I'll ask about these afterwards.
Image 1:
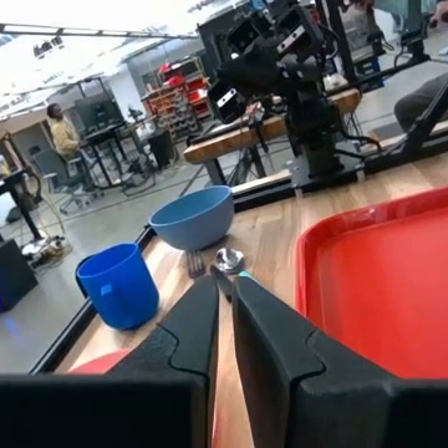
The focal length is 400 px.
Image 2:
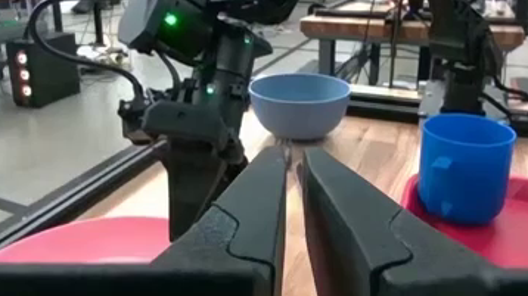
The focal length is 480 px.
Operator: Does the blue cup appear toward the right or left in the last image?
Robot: right
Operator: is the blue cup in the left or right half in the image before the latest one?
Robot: left
